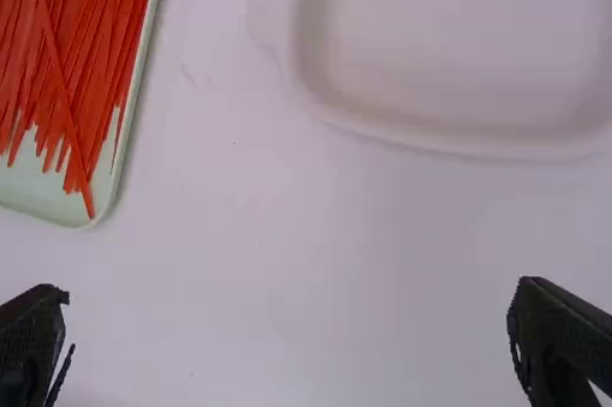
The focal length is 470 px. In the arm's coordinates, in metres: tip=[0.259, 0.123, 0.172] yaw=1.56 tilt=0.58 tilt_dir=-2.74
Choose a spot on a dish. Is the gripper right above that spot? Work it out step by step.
Dish: at (477, 22)
Going straight down, the gripper lands at: (376, 215)
Gap right in the picture ~ 0.063 m
Gap up in the picture ~ 0.116 m
Picture right, in the arm's axes = (cos(yaw), sin(yaw)) = (cos(1.56), sin(1.56)) = (0.011, 1.000)
Picture up, in the arm's axes = (-sin(yaw), cos(yaw)) = (-1.000, 0.011)
Move = gap right * picture right + gap up * picture up = 0.063 * (0.011, 1.000) + 0.116 * (-1.000, 0.011) = (-0.115, 0.064) m
New position = tip + move = (0.259, 0.123) + (-0.115, 0.064) = (0.144, 0.187) m
Distance to move = sqrt((-0.115)**2 + 0.064**2) = 0.132 m
Lined up (within 0.02 m)? 0.132 >= 0.02, so no
